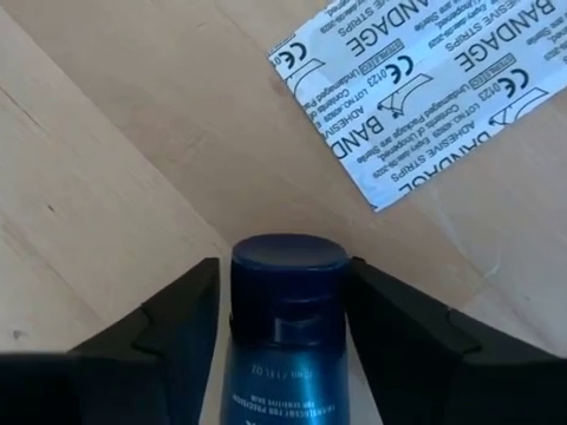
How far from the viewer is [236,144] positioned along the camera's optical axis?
113 mm

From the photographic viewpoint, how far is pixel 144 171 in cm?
11.4

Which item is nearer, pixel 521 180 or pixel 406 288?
pixel 406 288

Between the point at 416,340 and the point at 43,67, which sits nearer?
the point at 416,340

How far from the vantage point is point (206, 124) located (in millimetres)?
112

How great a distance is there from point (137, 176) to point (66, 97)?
3.3cm

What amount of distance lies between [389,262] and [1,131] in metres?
0.126

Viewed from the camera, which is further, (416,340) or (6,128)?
(6,128)

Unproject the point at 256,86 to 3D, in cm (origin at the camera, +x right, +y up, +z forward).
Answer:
(-0.8, 3.7, 11.1)

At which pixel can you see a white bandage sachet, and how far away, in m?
(429, 83), 0.110 m

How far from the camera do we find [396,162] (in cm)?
11.1

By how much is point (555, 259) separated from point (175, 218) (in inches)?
4.28

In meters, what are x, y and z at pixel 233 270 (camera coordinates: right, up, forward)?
(-0.013, -0.014, 0.094)

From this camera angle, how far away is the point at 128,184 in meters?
0.114

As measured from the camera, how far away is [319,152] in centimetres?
11.2

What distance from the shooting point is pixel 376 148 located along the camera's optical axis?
11.1 cm

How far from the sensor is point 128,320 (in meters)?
0.066

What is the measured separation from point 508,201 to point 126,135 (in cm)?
11.2

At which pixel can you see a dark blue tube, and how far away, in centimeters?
(287, 319), 8.9 centimeters
